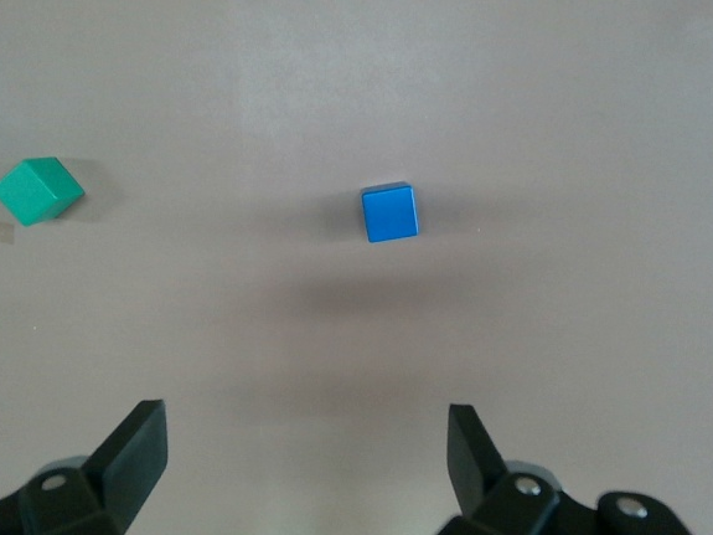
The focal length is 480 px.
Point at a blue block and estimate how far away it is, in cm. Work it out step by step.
Location: (387, 205)
Endpoints: (386, 185), (394, 238)
Span in the image = √((394 - 386)² + (238 - 185)²) = 54 px
Actual span ≈ 5.2 cm
Depth = focal length · actual span / span in the image = 480 · 5.2 / 54 = 46.2 cm
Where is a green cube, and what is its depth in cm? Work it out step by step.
Location: (37, 190)
Endpoints: (12, 213), (64, 167)
Span in the image = √((64 - 12)² + (213 - 167)²) = 69 px
Actual span ≈ 6.7 cm
Depth = focal length · actual span / span in the image = 480 · 6.7 / 69 = 46.6 cm
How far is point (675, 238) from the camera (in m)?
0.514
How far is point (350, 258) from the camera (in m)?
0.527
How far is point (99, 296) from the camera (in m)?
0.543
